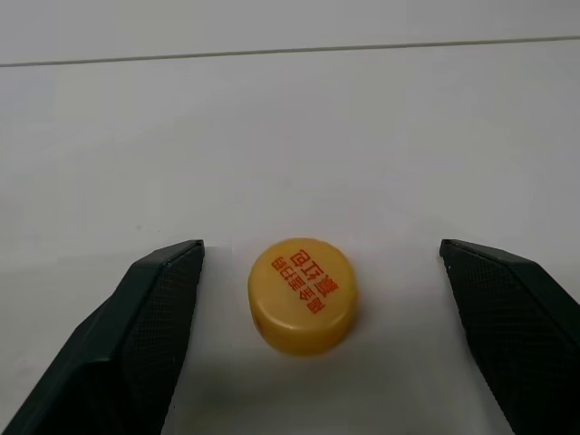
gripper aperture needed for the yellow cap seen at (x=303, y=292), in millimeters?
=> I'd estimate 25 mm.
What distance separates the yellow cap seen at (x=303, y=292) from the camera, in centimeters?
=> 8.5 cm from the camera.
